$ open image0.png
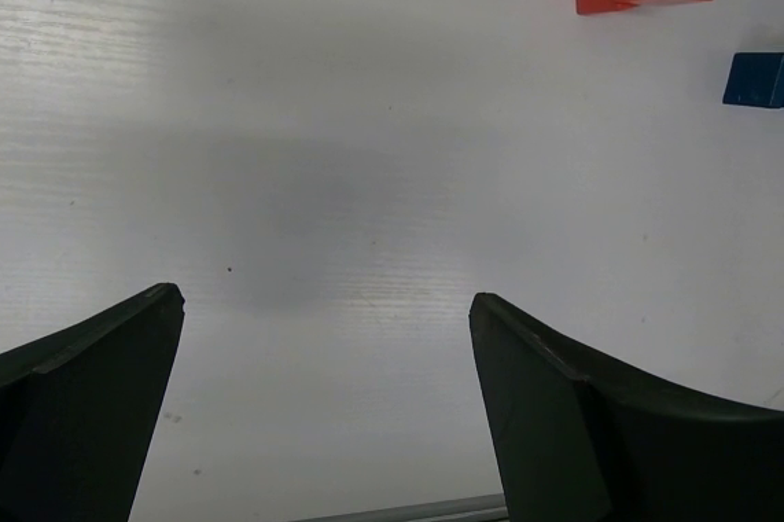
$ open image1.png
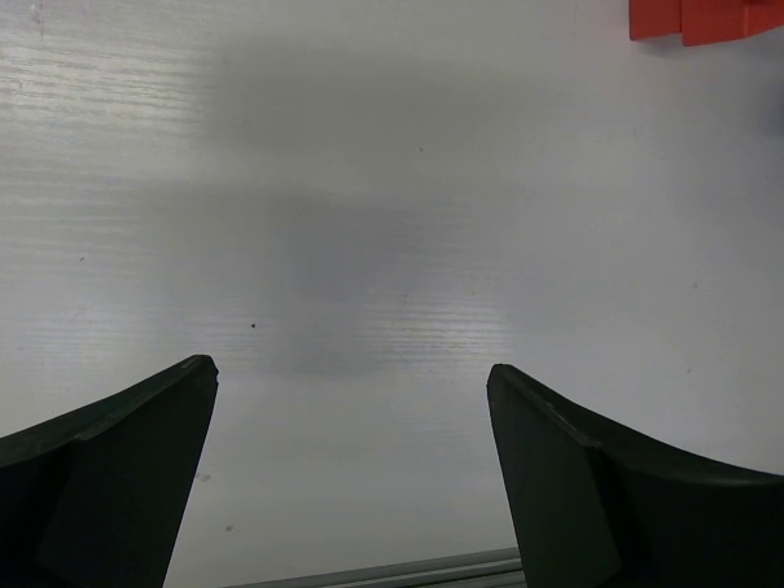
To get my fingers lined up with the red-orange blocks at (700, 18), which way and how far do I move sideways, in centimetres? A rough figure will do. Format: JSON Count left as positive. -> {"left_cm": -14}
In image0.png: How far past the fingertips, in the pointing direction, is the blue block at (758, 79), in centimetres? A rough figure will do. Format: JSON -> {"answer_cm": 19}
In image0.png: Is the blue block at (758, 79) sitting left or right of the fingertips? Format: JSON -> {"answer": "right"}
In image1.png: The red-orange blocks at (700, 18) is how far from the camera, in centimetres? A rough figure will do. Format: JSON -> {"answer_cm": 21}
